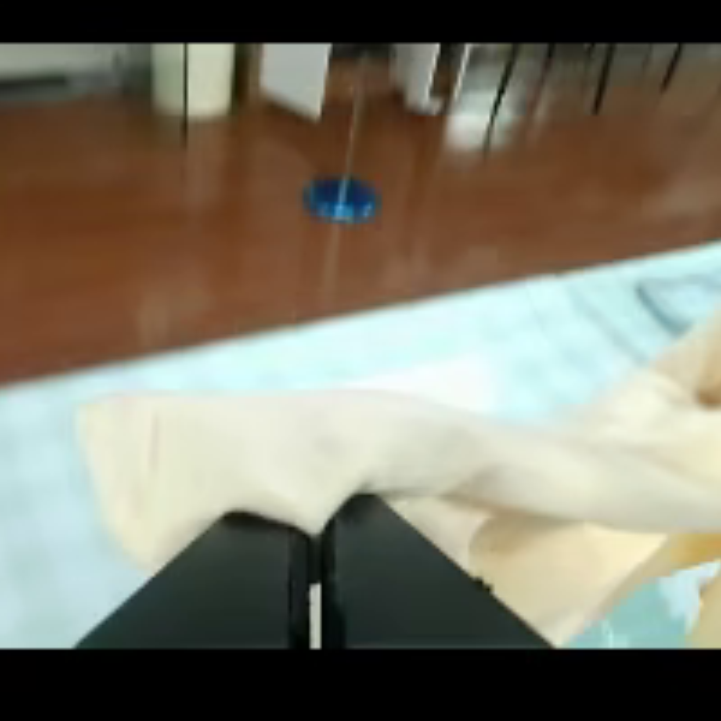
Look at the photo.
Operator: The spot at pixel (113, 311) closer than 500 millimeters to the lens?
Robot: No
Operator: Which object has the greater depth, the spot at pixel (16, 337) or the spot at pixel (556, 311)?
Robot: The spot at pixel (556, 311) is further.
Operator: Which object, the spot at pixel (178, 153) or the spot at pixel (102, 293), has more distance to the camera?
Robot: Looks like the spot at pixel (178, 153).
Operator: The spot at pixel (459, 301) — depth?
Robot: The spot at pixel (459, 301) sits about 1145 millimeters away.
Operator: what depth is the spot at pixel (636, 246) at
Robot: The camera is 1314 millimeters from the spot at pixel (636, 246).
